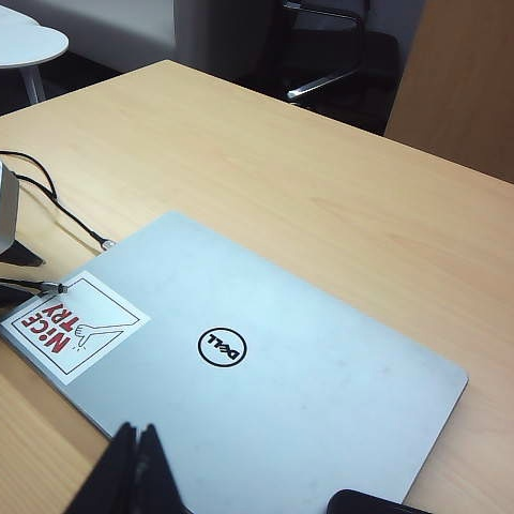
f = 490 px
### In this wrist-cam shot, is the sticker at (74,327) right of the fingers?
no

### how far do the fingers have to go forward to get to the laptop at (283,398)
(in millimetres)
Something like 195 mm.

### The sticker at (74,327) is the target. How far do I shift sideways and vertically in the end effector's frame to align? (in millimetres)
Shift 91 mm left and 186 mm down.

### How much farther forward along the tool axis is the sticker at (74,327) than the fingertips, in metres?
0.256 m from the fingertips.

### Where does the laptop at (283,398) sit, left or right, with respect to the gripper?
That's right.

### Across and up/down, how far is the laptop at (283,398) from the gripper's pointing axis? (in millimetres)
It's 78 mm right and 202 mm down.

